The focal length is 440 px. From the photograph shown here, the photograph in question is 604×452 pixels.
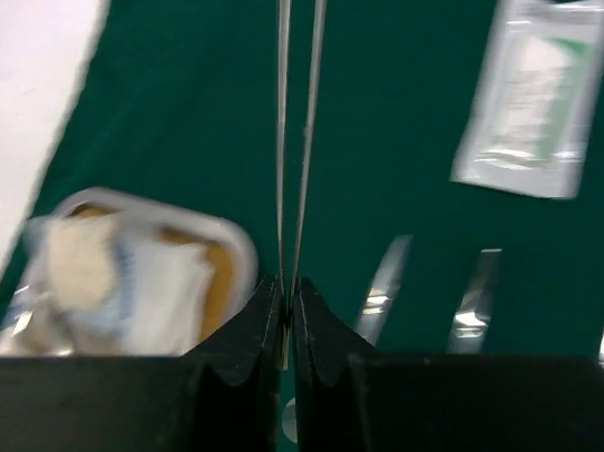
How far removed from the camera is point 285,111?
1.039ft

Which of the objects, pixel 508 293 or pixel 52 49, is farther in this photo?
pixel 52 49

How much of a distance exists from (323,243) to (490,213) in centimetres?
10.2

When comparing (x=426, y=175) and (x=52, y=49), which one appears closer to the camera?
(x=426, y=175)

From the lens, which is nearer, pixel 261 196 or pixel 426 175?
pixel 426 175

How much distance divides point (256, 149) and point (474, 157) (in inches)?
5.78

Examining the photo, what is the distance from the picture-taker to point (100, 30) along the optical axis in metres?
0.398

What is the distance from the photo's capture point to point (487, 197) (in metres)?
0.263

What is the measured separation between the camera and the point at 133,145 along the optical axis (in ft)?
1.152

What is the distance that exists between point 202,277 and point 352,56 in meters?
0.189

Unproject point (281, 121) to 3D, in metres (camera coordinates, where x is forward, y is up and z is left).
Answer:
(0.313, 0.074, 0.015)

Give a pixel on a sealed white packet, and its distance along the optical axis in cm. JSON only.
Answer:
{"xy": [536, 92], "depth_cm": 26.9}

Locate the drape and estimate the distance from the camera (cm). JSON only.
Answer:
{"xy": [402, 92], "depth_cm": 29.5}

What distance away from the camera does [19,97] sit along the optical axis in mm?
416

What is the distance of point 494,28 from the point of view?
0.287 meters

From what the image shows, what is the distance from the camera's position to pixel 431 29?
30.1 centimetres

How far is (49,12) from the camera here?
1.421 feet

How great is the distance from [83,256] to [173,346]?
96 millimetres

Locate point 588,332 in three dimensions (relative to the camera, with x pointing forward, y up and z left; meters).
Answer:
(0.232, -0.056, -0.150)
